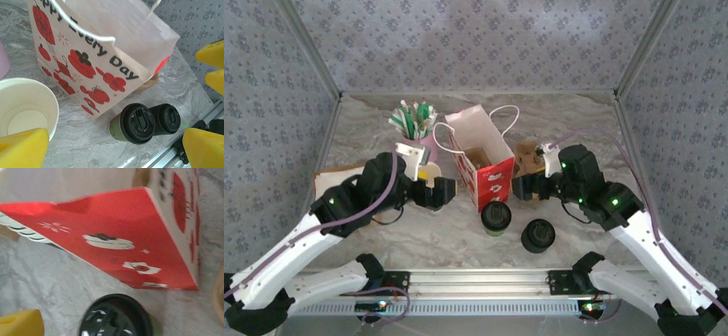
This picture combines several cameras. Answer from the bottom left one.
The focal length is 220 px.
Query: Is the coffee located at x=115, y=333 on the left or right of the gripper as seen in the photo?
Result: My answer: left.
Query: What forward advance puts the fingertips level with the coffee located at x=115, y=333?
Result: 9.0 cm from the fingertips.
